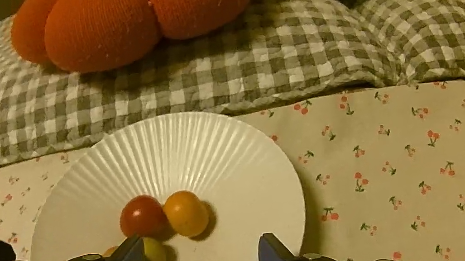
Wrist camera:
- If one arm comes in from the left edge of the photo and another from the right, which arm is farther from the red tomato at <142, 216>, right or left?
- right
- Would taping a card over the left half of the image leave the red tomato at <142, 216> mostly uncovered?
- no
